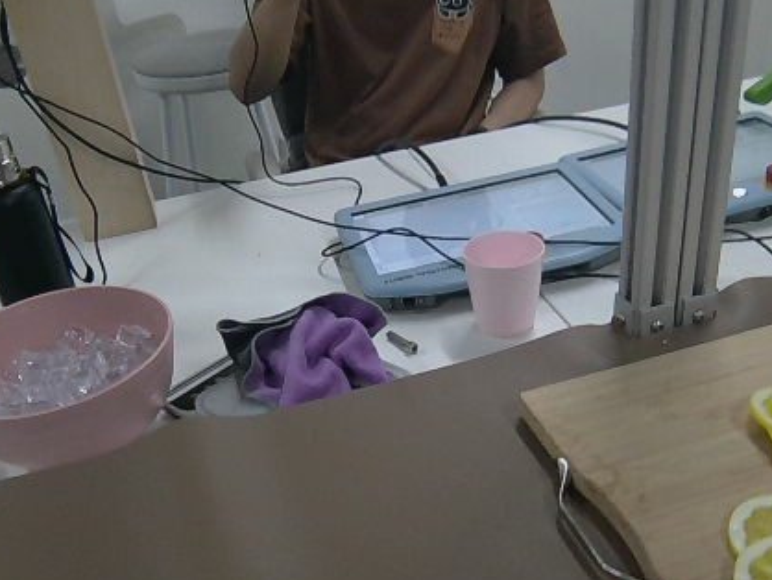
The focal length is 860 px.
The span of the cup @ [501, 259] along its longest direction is 10.0 cm.
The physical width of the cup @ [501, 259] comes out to 6.4 cm.
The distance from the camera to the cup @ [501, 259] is 80.5 cm.
